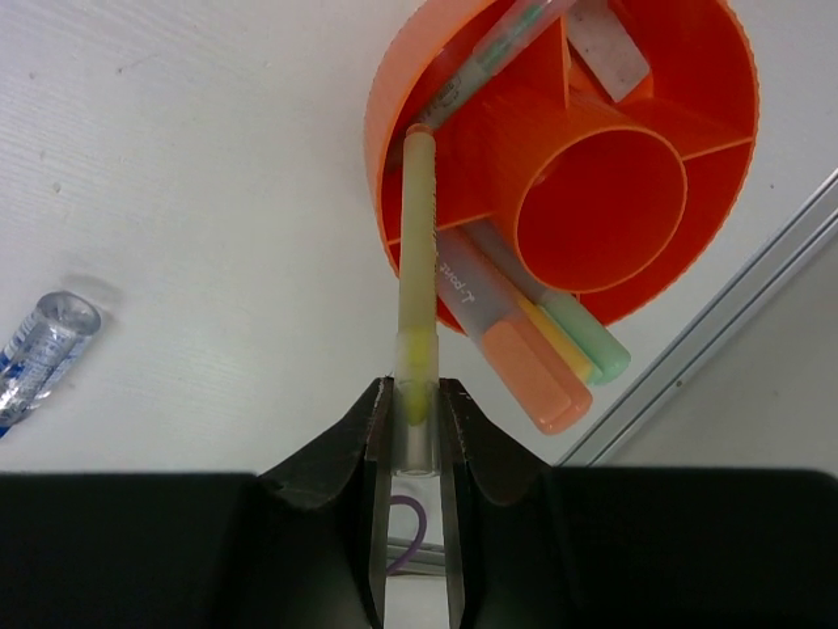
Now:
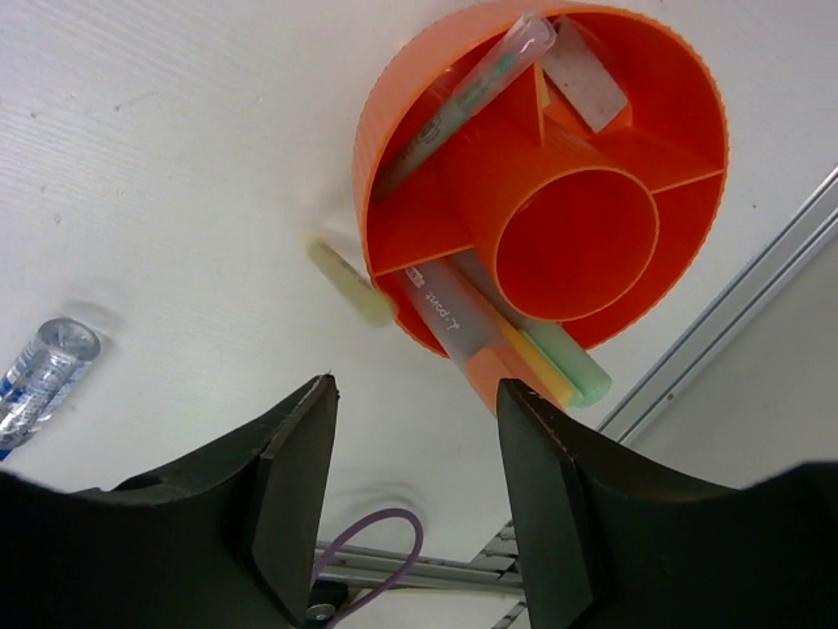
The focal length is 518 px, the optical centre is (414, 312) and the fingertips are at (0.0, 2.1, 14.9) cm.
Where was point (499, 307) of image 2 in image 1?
[515, 280]
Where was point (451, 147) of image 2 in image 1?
[467, 114]
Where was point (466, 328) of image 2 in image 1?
[482, 300]
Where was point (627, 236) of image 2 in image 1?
[653, 204]
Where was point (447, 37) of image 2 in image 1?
out of view
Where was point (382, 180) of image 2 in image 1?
[398, 144]
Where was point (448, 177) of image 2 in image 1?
[464, 144]
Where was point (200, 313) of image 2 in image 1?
[203, 288]
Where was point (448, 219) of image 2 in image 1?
[464, 186]
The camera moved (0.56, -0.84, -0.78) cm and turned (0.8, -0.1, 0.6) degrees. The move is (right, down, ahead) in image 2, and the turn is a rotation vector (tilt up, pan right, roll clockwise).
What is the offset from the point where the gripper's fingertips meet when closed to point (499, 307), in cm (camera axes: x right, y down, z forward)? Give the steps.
Same point in image 1: (515, 280)
Lens distortion: small
Corrected for the turn = (515, 280) rotated by (-0.8, 0.1, -0.6) degrees = (516, 286)
Disparity in y = 286 − 307 = -21 px
Pixels from centre = 286 − 312 = -26 px
Depth = (focal length × move down − pixels from centre × move ahead) / disparity = (518 × (-0.84) − (-26) × (-0.78)) / (-21) = (-435.12 − 20.28) / (-21) = -455.4 / (-21) = 21.7 cm
Right of the camera = (x − centre x) × depth / focal length = (499 − 414) × 21.7 / 518 = 3.6 cm
Down from the camera = (y − centre y) × depth / focal length = (307 − 312) × 21.7 / 518 = -0.2 cm
From the fingertips = (right, down, depth) − fingertips = (3.6, -0.2, 21.7) − (0.0, 2.1, 14.9) = (3.6, -2.3, 6.8) cm
Would the fingertips close on that exact spot? no
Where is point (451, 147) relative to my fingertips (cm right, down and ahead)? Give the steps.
Same point in image 1: (467, 114)
Lens distortion: small
Corrected for the turn = (467, 114) rotated by (-0.8, 0.1, -0.6) degrees = (466, 122)
Disparity in y = 122 − 147 = -25 px
Pixels from centre = 122 − 312 = -190 px
Depth = (focal length × move down − pixels from centre × move ahead) / disparity = (518 × (-0.84) − (-190) × (-0.78)) / (-25) = (-435.12 − 148.2) / (-25) = -583.32 / (-25) = 23.3 cm
Right of the camera = (x − centre x) × depth / focal length = (451 − 414) × 23.3 / 518 = 1.7 cm
Down from the camera = (y − centre y) × depth / focal length = (147 − 312) × 23.3 / 518 = -7.4 cm
From the fingertips = (right, down, depth) − fingertips = (1.7, -7.4, 23.3) − (0.0, 2.1, 14.9) = (1.7, -9.5, 8.4) cm
Would the fingertips close on that exact spot? no
